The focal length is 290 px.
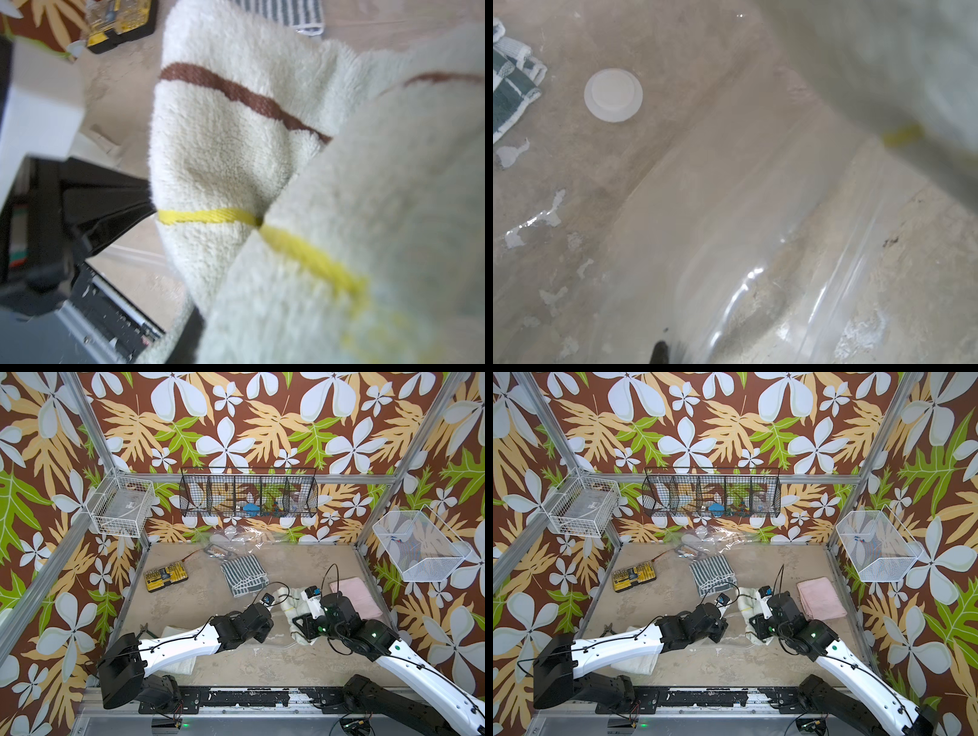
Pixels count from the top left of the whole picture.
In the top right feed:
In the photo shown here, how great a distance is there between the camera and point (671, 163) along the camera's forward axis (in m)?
0.261

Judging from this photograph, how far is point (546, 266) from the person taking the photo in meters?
0.202

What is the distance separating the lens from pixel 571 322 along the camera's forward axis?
195 mm

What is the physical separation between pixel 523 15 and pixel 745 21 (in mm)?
243

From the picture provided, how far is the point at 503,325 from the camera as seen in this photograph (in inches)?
7.10

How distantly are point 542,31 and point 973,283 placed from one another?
462 mm

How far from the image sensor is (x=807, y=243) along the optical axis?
0.268 meters

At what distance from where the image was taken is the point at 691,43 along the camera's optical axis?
1.033 ft

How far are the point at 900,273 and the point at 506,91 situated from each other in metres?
0.369

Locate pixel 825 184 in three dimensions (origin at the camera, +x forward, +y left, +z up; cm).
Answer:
(29.4, -7.8, -0.3)

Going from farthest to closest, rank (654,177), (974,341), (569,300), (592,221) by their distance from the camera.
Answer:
1. (974,341)
2. (654,177)
3. (592,221)
4. (569,300)

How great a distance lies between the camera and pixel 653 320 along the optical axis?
8.35 inches

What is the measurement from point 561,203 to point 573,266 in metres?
0.052

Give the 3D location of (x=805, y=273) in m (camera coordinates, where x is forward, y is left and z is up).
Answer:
(0.258, -0.054, -0.072)

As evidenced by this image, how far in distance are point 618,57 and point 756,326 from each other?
26.9 cm

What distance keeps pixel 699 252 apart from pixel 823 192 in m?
0.127

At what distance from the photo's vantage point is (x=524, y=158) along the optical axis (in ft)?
0.737

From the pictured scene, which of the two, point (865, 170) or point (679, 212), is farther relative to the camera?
point (865, 170)

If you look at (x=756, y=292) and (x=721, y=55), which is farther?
(x=721, y=55)

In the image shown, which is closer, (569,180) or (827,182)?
(569,180)

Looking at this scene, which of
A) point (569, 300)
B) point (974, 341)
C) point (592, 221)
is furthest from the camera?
point (974, 341)

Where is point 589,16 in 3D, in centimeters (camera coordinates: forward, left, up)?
(29.5, 16.0, 16.8)

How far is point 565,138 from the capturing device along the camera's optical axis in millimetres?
241
